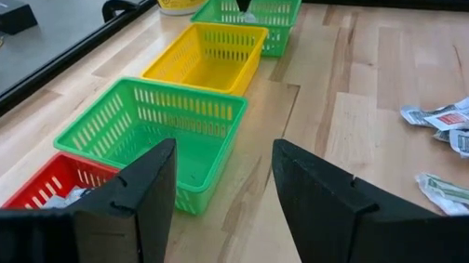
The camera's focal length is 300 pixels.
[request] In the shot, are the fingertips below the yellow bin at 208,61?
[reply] Yes
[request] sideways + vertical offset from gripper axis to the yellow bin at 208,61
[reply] Right 0.2 inches / down 1.8 inches
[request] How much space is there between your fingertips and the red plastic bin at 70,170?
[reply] Approximately 7.8 inches
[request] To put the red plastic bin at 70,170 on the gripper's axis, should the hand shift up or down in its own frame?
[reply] Down
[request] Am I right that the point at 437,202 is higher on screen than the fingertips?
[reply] No
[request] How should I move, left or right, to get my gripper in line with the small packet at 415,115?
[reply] Right
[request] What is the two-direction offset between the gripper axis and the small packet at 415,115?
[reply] Right 8.6 inches / down 2.7 inches
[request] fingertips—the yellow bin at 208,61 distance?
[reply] Approximately 13.7 inches
